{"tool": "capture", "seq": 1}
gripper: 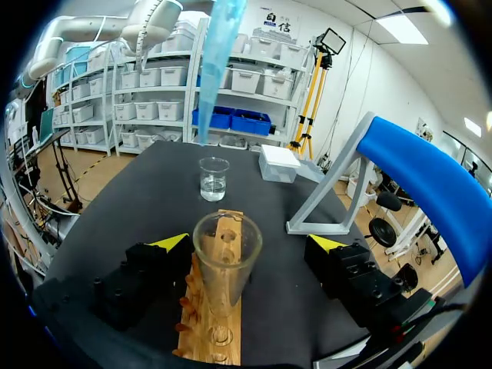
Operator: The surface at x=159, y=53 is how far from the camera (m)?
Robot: 1.16
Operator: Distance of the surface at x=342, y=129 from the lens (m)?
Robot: 2.20
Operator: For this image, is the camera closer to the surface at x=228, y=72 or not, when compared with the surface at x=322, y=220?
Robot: No
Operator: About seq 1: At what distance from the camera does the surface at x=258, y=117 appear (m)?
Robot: 1.98
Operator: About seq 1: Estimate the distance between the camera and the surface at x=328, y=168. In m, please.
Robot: 2.53
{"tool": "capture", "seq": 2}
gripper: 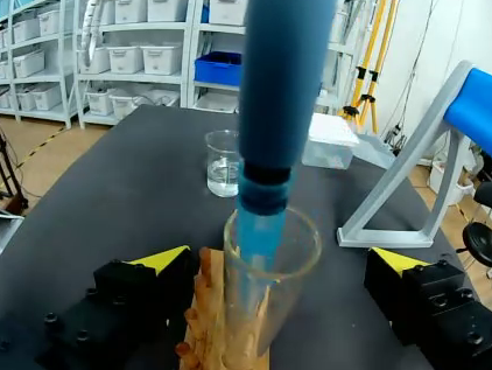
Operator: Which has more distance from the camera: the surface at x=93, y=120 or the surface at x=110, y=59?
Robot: surface at x=93, y=120
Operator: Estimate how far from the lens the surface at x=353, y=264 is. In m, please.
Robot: 0.28
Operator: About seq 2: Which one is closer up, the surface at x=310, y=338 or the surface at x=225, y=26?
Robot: surface at x=310, y=338
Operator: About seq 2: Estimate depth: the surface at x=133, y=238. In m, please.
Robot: 0.29
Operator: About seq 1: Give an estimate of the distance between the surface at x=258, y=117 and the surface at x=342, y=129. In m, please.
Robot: 1.41
